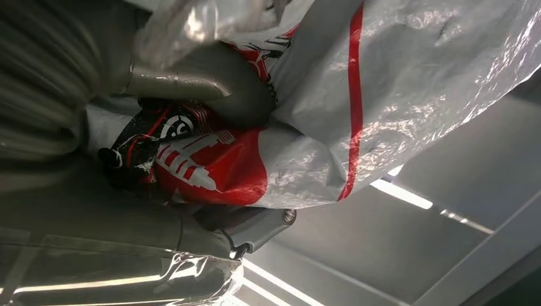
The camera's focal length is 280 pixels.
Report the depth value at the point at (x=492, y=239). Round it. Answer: ~216 cm
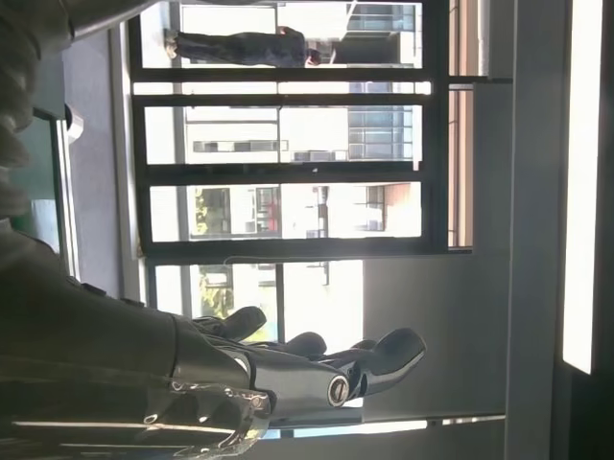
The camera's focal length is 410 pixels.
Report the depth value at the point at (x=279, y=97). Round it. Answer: ~252 cm
